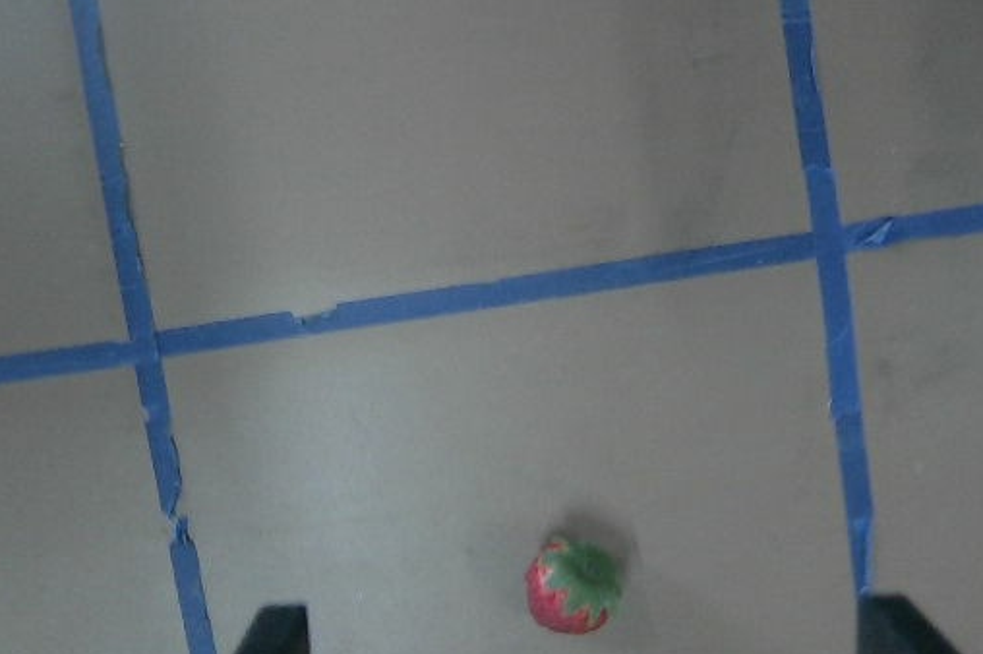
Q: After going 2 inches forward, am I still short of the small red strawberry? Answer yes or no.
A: Yes
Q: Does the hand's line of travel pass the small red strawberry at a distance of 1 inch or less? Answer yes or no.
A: No
